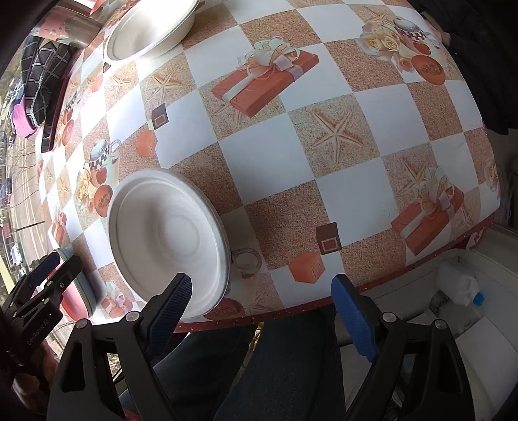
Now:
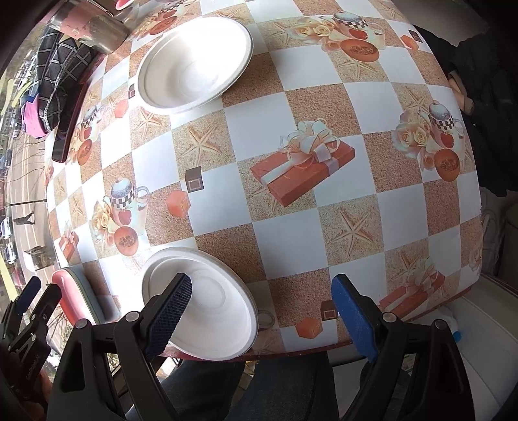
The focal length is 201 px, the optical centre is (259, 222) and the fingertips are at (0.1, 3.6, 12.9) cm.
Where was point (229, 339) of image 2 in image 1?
[202, 292]
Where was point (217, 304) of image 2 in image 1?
[192, 250]
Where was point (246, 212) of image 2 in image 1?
[211, 133]
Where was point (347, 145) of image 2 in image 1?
[308, 53]
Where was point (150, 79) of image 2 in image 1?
[117, 47]
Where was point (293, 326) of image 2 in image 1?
[285, 267]
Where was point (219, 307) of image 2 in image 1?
[194, 253]
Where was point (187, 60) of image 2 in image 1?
[151, 27]
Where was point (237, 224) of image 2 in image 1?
[203, 147]
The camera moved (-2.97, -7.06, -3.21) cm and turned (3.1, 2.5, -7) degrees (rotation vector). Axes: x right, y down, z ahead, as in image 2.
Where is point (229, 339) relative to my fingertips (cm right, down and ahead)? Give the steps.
Match in image 1: (202, 292)
Lens distortion: too large to triangulate
Depth by eye ≈ 19.5 cm
Right of the camera ≈ -3.4 cm
Down from the camera ≈ 13.1 cm
Offset = (right, down, depth) - fingertips = (-3.4, 13.1, 19.5) - (0.1, 3.6, 12.9) = (-3.5, 9.5, 6.6) cm
Is that point where the fingertips would close? no
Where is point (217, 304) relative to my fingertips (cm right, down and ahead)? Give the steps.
Match in image 1: (192, 250)
Lens distortion: too large to triangulate
Depth by eye ≈ 21.7 cm
Right of the camera ≈ -4.9 cm
Down from the camera ≈ 9.6 cm
Offset = (right, down, depth) - fingertips = (-4.9, 9.6, 21.7) - (0.1, 3.6, 12.9) = (-5.0, 6.0, 8.8) cm
Is that point where the fingertips would close? no
